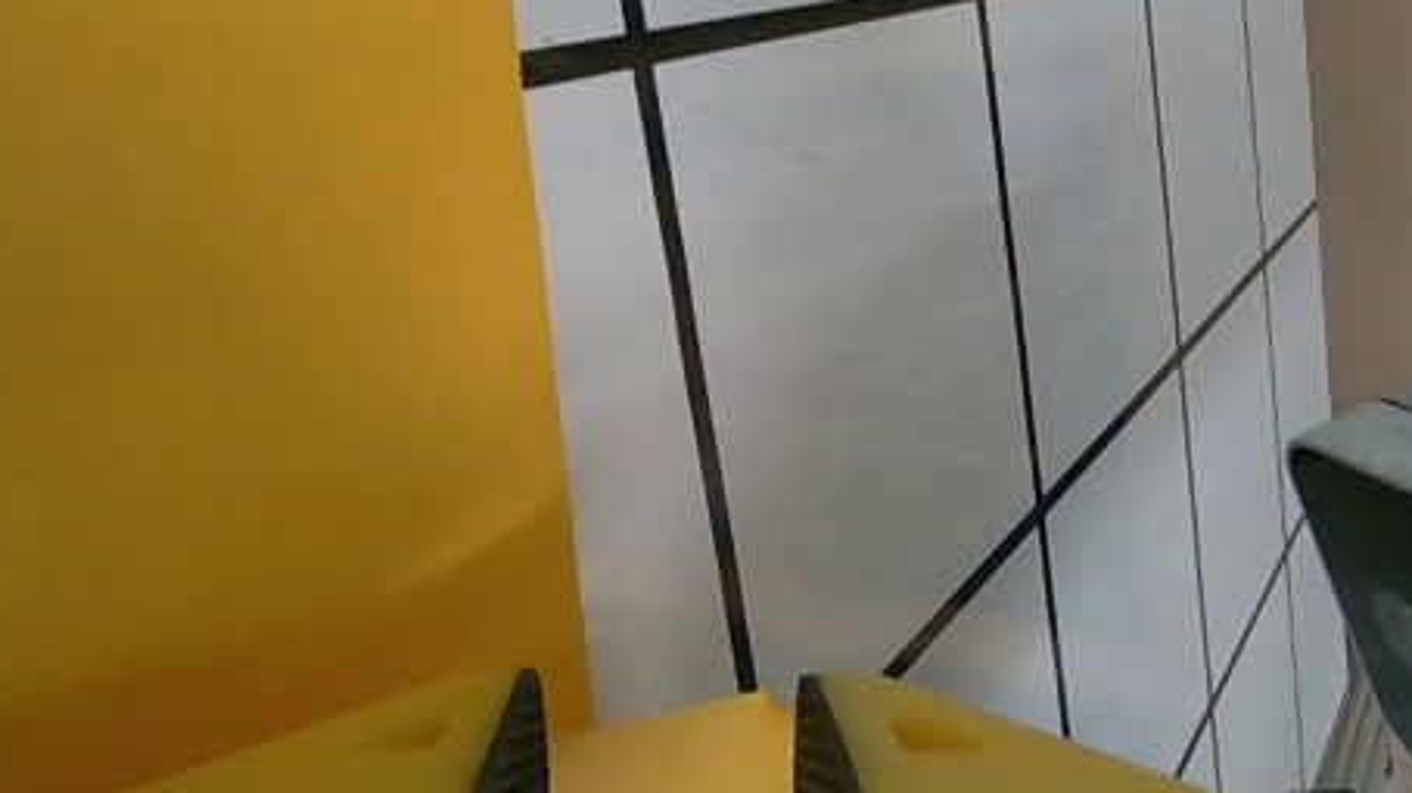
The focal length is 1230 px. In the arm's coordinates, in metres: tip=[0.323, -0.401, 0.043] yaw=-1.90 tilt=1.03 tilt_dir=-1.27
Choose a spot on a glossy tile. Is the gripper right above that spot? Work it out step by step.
Glossy tile: at (654, 614)
Spot straight below the gripper: (387, 663)
Gap right in the picture ≈ 0.040 m
Gap up in the picture ≈ -0.002 m
Picture right, in the arm's axes = (cos(yaw), sin(yaw)) = (cos(-1.90), sin(-1.90)) = (-0.323, -0.946)
Picture up, in the arm's axes = (-sin(yaw), cos(yaw)) = (0.946, -0.323)
Move = gap right × picture right + gap up × picture up = 0.040 × (-0.323, -0.946) + (-0.002) × (0.946, -0.323) = (-0.015, -0.037) m
Target = tip + move = (0.323, -0.401) + (-0.015, -0.037) = (0.308, -0.438) m
Distance to move = √((-0.015)² + (-0.037)²) = 0.040 m
Lined up (within 0.02 m)? 0.040 ≥ 0.02, so no
